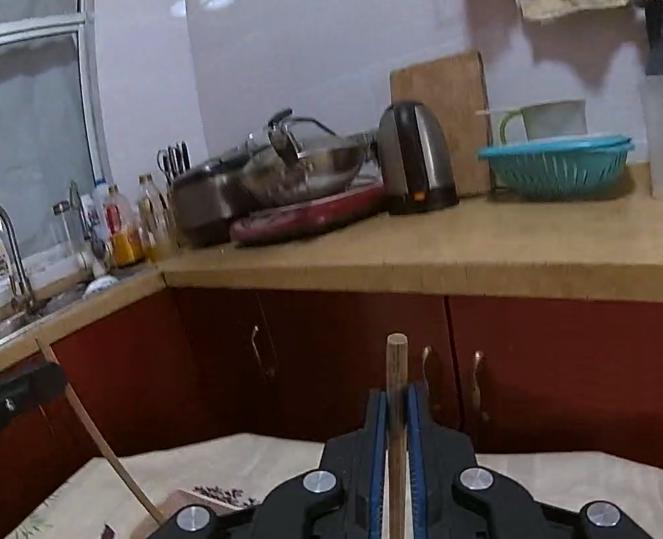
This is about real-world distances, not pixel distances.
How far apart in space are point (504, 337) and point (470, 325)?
4.3 cm

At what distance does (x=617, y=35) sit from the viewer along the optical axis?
2.006 ft

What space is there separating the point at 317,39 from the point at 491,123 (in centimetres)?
63.0

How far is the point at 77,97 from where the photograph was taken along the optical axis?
53.91 inches

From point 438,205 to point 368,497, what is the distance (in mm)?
746

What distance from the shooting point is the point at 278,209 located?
86.9 centimetres

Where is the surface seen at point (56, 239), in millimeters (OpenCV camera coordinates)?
(-1069, -135, 1315)

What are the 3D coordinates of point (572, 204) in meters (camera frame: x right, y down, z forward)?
(0.396, -0.116, 0.590)

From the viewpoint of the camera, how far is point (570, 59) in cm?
70.5

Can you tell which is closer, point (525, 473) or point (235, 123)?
point (525, 473)

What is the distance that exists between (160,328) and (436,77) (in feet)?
2.959

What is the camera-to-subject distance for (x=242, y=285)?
712mm

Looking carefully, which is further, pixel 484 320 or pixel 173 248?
pixel 173 248

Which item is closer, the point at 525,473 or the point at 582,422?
the point at 525,473

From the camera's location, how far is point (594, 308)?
346 millimetres

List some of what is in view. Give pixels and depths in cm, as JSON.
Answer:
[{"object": "teal basket", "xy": [554, 165], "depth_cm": 58.5}, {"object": "kettle", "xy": [414, 159], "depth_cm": 74.4}, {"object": "counter", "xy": [492, 257], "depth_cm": 41.3}]

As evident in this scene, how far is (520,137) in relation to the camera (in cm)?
71.0

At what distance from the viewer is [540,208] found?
0.608 m
